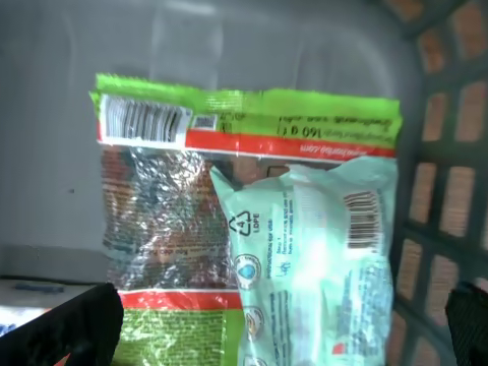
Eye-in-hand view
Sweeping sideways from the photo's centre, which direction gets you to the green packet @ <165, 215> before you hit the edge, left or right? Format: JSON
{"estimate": "left"}

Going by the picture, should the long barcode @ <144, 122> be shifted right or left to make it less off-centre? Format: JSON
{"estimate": "right"}

